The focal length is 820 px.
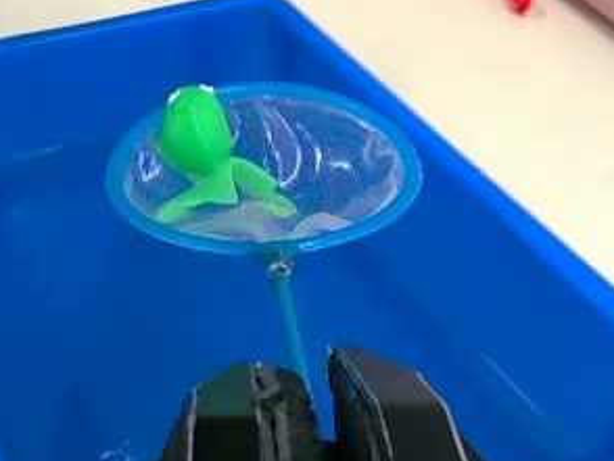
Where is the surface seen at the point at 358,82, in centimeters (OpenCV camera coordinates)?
(2.0, -6.0, 34.2)

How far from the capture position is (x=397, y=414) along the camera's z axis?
0.235ft

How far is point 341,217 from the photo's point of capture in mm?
195

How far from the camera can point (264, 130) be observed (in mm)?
214

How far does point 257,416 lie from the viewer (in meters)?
0.072

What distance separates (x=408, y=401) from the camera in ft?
0.242

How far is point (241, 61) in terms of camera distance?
389mm

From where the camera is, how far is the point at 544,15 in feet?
1.888

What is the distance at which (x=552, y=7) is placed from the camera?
0.585 meters

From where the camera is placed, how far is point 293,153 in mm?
209
